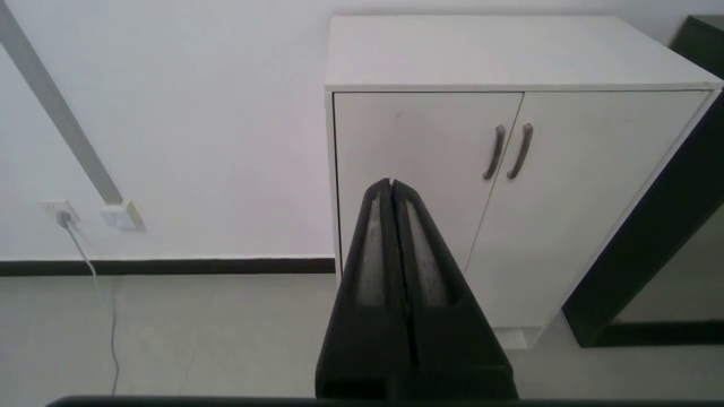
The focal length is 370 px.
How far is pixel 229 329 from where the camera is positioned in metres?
0.94

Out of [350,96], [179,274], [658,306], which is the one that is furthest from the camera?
[179,274]

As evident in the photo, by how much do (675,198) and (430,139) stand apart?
48.6cm

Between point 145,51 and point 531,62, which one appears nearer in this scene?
point 531,62

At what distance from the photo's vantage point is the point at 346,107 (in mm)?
413

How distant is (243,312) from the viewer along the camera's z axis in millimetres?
974

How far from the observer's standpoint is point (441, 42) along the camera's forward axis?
493 mm

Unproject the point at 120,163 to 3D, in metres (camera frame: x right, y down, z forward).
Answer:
(-0.508, -0.093, 0.775)

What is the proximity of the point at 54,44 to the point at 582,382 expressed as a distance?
1.28 meters

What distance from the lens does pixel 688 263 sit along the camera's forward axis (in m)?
0.68

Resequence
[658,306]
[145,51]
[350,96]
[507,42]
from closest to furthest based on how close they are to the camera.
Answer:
[350,96]
[507,42]
[145,51]
[658,306]

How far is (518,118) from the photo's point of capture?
1.455 ft

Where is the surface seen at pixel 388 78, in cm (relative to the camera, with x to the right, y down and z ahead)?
(3.1, -14.2, 40.7)

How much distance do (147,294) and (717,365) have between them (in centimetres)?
148.2

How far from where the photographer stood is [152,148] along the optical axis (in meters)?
0.75

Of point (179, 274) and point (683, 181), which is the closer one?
point (683, 181)

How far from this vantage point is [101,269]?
3.362 ft

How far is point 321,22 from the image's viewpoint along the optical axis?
593mm

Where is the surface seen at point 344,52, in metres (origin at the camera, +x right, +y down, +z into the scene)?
(-0.020, -0.193, 0.458)

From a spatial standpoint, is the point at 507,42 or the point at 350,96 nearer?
the point at 350,96

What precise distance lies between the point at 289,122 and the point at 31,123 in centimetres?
49.9

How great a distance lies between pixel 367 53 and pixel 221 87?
13.18 inches

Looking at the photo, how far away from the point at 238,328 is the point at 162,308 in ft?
0.72
